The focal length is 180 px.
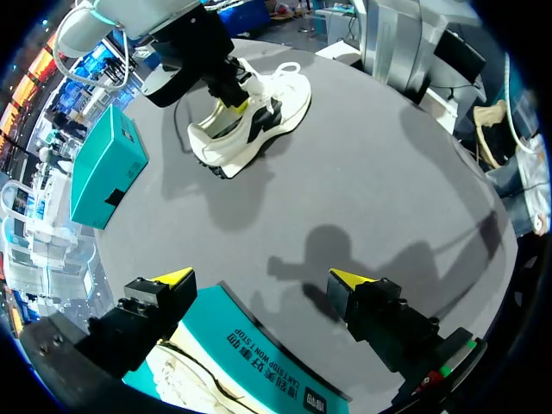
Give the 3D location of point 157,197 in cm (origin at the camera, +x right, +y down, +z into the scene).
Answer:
(-27.5, -2.3, 38.4)

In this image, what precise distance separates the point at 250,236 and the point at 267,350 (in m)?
0.194

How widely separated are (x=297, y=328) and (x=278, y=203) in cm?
21.7

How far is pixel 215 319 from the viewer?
7.99 inches

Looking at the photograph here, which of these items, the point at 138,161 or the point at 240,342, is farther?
the point at 138,161

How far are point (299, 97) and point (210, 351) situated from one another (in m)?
0.430

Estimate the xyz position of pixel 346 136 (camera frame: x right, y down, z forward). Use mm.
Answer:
(150, -138, 321)

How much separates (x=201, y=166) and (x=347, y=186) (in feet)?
0.982

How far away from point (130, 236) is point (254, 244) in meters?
0.352

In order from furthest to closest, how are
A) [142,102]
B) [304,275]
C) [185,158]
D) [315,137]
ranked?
[142,102] → [185,158] → [315,137] → [304,275]

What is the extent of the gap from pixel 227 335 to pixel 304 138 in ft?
1.175

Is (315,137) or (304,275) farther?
(315,137)

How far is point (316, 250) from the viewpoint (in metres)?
0.278

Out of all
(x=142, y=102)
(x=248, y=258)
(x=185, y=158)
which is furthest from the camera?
(x=142, y=102)

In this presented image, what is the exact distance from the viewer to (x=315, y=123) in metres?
0.343

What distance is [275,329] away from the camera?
25.4 centimetres

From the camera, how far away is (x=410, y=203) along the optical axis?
10.20 inches

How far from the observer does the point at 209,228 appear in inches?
13.00

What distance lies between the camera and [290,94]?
30.5 centimetres

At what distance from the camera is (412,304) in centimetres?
21.1

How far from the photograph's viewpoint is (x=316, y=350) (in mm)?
228

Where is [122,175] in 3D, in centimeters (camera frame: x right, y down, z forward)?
(-41.2, -8.7, 38.2)

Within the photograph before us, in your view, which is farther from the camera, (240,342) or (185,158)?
(185,158)
